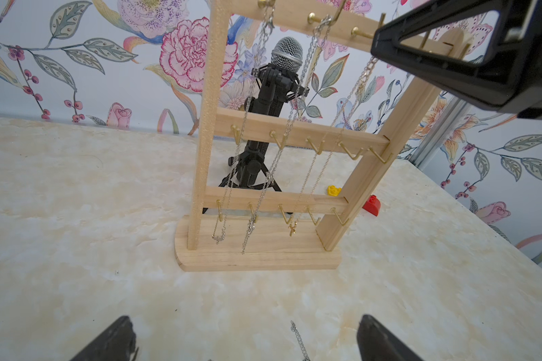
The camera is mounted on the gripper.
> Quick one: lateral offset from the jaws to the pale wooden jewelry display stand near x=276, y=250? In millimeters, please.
42 millimeters to the right, roughly.
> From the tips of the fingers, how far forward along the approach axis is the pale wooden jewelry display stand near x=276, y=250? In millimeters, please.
Roughly 201 millimeters ahead of the tips.
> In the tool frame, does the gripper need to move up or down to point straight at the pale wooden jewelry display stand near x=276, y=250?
Move the gripper down.
